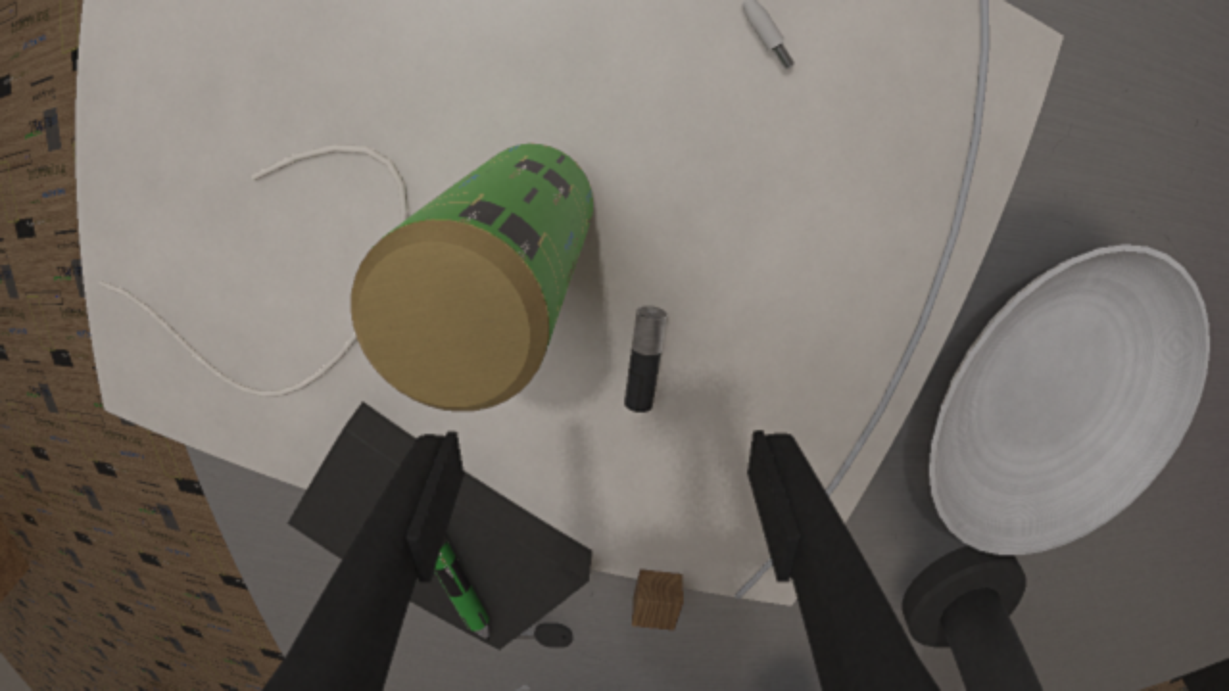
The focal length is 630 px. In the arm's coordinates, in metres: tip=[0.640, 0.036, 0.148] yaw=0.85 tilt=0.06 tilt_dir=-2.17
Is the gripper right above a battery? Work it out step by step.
Battery: pixel (644, 357)
Going straight down, the gripper lands at: (629, 236)
Gap right in the picture ≈ 0.008 m
Gap up in the picture ≈ -0.053 m
Picture right, in the arm's axes = (cos(yaw), sin(yaw)) = (cos(0.85), sin(0.85)) = (0.660, 0.751)
Picture up, in the arm's axes = (-sin(yaw), cos(yaw)) = (-0.751, 0.660)
Move = gap right × picture right + gap up × picture up = 0.008 × (0.660, 0.751) + (-0.053) × (-0.751, 0.660) = (0.045, -0.029) m
Goal = tip + move = (0.640, 0.036) + (0.045, -0.029) = (0.685, 0.007) m
Distance to move = √(0.045² + (-0.029)²) = 0.054 m
Lined up (within 0.02 m)? 0.054 ≥ 0.02, so no
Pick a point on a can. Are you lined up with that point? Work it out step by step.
Can: pixel (475, 281)
Going straight down, the gripper lands at: (629, 236)
Gap right in the picture ≈ -0.031 m
Gap up in the picture ≈ 0.028 m (as if seen from straight overhead; perspective puts the point's pixel below the landing spot)
Picture right, in the arm's axes = (cos(yaw), sin(yaw)) = (cos(0.85), sin(0.85)) = (0.660, 0.751)
Picture up, in the arm's axes = (-sin(yaw), cos(yaw)) = (-0.751, 0.660)
Move = gap right × picture right + gap up × picture up = -0.031 × (0.660, 0.751) + 0.028 × (-0.751, 0.660) = (-0.041, -0.005) m
Goal = tip + move = (0.640, 0.036) + (-0.041, -0.005) = (0.599, 0.031) m
Distance to move = √((-0.041)² + (-0.005)²) = 0.041 m
Lined up (within 0.02 m)? 0.041 ≥ 0.02, so no
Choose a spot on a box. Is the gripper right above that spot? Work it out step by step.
Box: pixel (481, 532)
Going straight down, the gripper lands at: (629, 236)
Gap right in the picture ≈ -0.078 m
Gap up in the picture ≈ -0.155 m
Picture right, in the arm's axes = (cos(yaw), sin(yaw)) = (cos(0.85), sin(0.85)) = (0.660, 0.751)
Picture up, in the arm's axes = (-sin(yaw), cos(yaw)) = (-0.751, 0.660)
Move = gap right × picture right + gap up × picture up = -0.078 × (0.660, 0.751) + (-0.155) × (-0.751, 0.660) = (0.065, -0.161) m
Goal = tip + move = (0.640, 0.036) + (0.065, -0.161) = (0.705, -0.125) m
Distance to move = √(0.065² + (-0.161)²) = 0.174 m
Lined up (within 0.02 m)? 0.174 ≥ 0.02, so no
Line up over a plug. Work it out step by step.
Plug: pixel (767, 31)
Going straight down, the gripper lands at: (629, 236)
Gap right in the picture ≈ 0.056 m
Gap up in the picture ≈ 0.091 m
Picture right, in the arm's axes = (cos(yaw), sin(yaw)) = (cos(0.85), sin(0.85)) = (0.660, 0.751)
Picture up, in the arm's axes = (-sin(yaw), cos(yaw)) = (-0.751, 0.660)
Move = gap right × picture right + gap up × picture up = 0.056 × (0.660, 0.751) + 0.091 × (-0.751, 0.660) = (-0.031, 0.102) m
Goal = tip + move = (0.640, 0.036) + (-0.031, 0.102) = (0.609, 0.138) m
Distance to move = √((-0.031)² + 0.102²) = 0.107 m
Lined up before moving (within 0.02 m)? 0.107 ≥ 0.02, so no
